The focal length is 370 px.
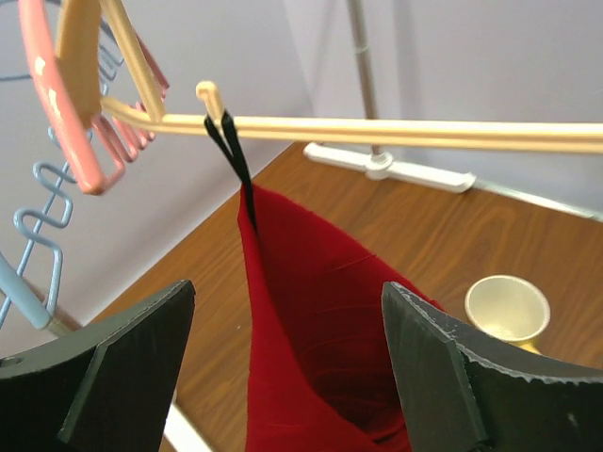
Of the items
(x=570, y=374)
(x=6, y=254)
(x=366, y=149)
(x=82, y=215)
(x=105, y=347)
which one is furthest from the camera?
(x=366, y=149)

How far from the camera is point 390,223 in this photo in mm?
659

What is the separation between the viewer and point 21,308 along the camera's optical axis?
34.6 cm

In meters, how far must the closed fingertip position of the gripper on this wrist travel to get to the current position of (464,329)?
0.073

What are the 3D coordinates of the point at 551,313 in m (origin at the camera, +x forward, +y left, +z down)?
(0.480, -0.323, 0.111)

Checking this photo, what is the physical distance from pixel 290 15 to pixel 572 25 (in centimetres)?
52.5

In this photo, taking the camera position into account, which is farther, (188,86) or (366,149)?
(366,149)

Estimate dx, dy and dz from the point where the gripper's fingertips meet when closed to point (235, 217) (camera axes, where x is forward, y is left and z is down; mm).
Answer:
(635, 146, -50)

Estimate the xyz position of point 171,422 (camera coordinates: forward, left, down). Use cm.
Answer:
(48.8, 18.3, 26.0)

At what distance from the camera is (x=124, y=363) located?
9.0cm

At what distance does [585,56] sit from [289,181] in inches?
21.42

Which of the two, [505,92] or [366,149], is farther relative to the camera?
[366,149]

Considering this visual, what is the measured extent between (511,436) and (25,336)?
2.575 ft

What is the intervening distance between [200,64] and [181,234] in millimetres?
347

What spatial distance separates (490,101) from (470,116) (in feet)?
0.156

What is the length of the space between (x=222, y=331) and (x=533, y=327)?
1.426 ft

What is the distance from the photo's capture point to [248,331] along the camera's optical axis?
581mm

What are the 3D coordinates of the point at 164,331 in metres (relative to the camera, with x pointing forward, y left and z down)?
(0.115, 0.045, 0.032)

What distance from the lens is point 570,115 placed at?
54.2 cm

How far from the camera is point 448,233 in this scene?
2.012ft

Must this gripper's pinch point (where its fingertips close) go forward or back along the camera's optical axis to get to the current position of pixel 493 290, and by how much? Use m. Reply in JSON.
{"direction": "forward", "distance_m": 0.280}

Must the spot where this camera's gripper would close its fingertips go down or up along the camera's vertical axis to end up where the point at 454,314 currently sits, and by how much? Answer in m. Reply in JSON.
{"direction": "down", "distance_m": 0.096}

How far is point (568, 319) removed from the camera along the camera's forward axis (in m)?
0.469

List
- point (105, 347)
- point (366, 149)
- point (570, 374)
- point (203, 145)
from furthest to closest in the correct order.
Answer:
point (366, 149), point (203, 145), point (105, 347), point (570, 374)

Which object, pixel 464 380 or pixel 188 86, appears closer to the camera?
pixel 464 380

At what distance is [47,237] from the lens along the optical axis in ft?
1.992

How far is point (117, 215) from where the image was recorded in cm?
67.9
